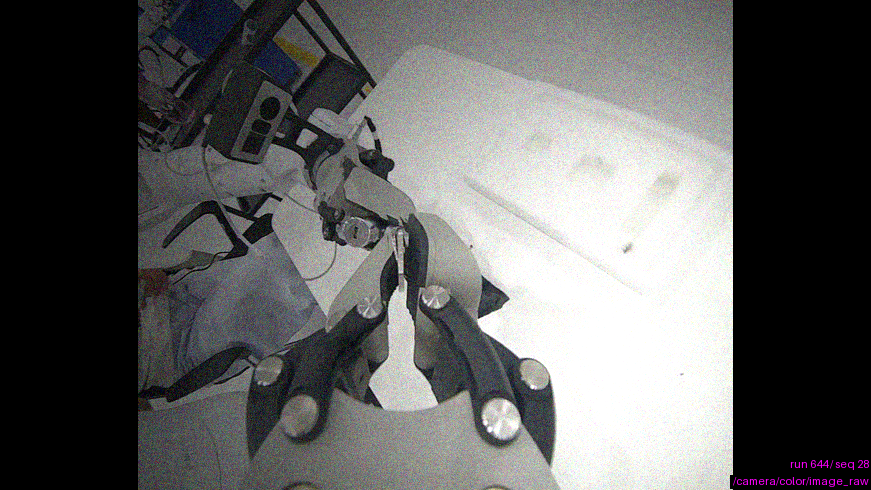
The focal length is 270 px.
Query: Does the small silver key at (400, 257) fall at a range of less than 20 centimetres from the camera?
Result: Yes
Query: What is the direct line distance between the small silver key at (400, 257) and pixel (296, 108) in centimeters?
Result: ~142.6 centimetres
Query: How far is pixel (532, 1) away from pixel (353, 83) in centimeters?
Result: ~105.8 centimetres
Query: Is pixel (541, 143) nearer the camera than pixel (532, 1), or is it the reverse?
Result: Pixel (541, 143)
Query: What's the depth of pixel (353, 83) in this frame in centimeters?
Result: ~104.4 centimetres
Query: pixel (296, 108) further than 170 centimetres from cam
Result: No
